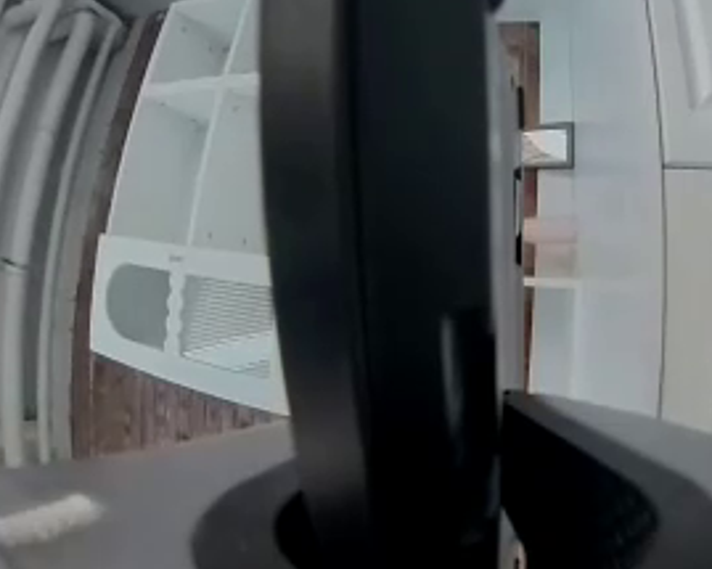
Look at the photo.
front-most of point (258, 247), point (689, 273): point (689, 273)
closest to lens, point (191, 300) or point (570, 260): point (570, 260)
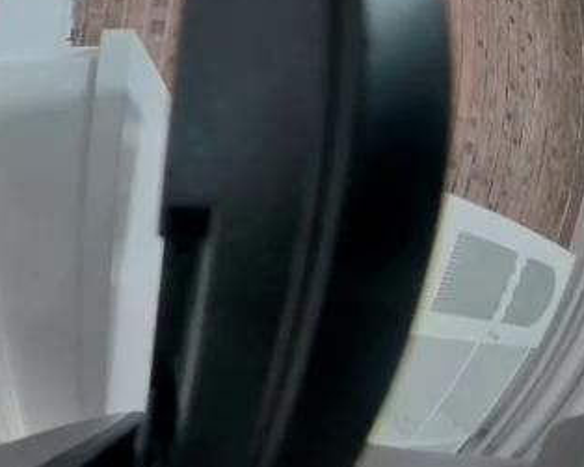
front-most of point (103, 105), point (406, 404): point (103, 105)
